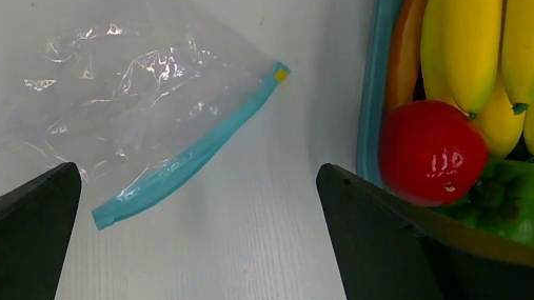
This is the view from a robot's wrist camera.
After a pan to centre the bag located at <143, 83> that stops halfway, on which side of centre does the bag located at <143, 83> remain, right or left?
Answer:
left
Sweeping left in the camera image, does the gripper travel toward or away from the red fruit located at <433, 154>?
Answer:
away from
